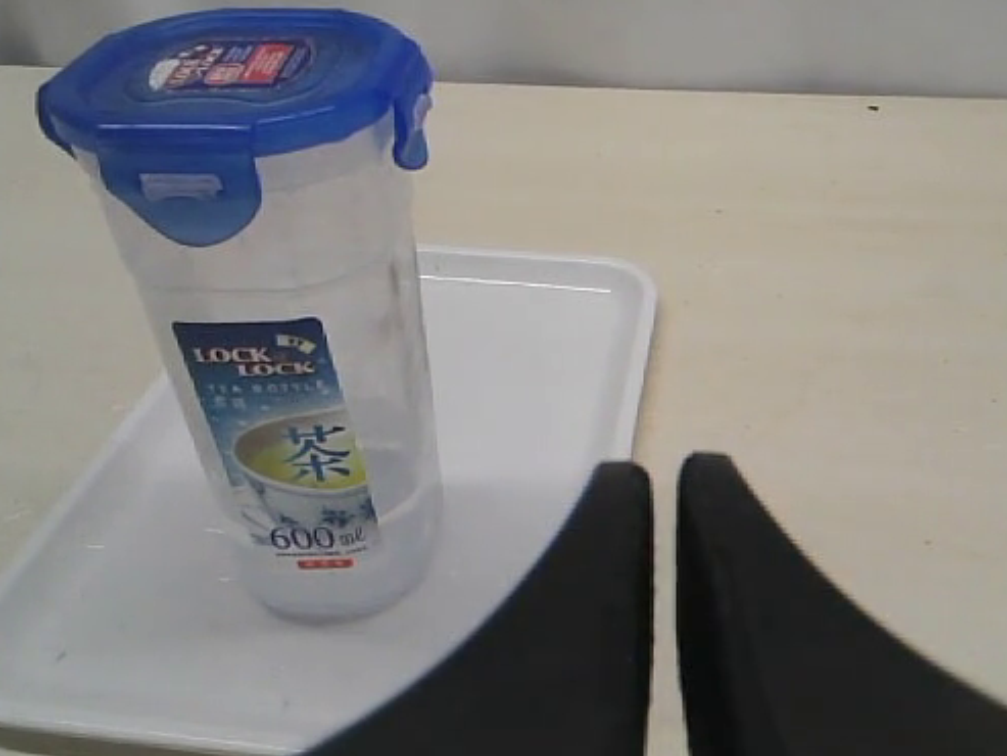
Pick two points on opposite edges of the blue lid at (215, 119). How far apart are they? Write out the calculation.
Real span ≈ 7.8 cm
Edge pixels: (100, 162), (416, 44)
Span in pixels = √((416 - 100)² + (162 - 44)²) = 337 px
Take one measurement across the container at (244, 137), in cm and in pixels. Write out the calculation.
Real span ≈ 18.2 cm
Edge pixels: (232, 10), (248, 588)
Span in pixels = √((248 - 232)² + (588 - 10)²) = 578 px
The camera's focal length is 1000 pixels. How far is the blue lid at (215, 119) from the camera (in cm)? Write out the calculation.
Depth = focal length · real span / span in pixels = 1000 · 7.8 / 337 = 23.1 cm
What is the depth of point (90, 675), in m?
0.31
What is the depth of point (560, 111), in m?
0.66
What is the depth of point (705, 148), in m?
0.62
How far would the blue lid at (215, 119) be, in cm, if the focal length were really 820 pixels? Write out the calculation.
Depth = focal length · real span / span in pixels = 820 · 7.8 / 337 = 19.0 cm
